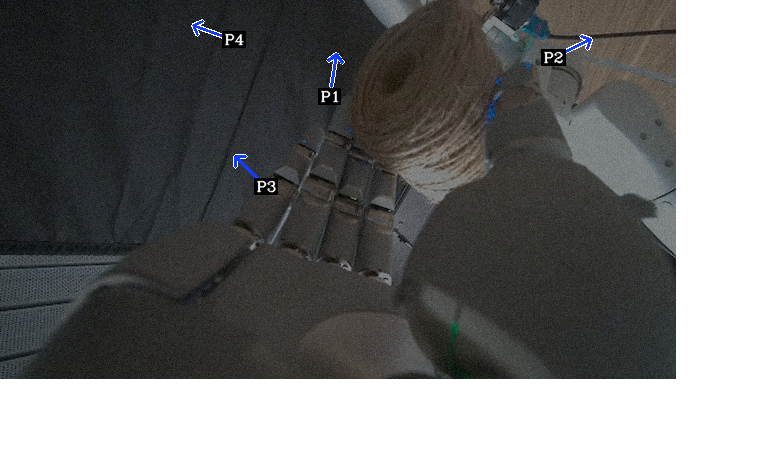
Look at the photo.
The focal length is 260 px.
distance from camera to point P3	0.63 m
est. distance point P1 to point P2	0.51 m
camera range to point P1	0.64 m
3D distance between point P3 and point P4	0.25 m
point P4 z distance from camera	0.47 m
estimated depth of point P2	0.48 m
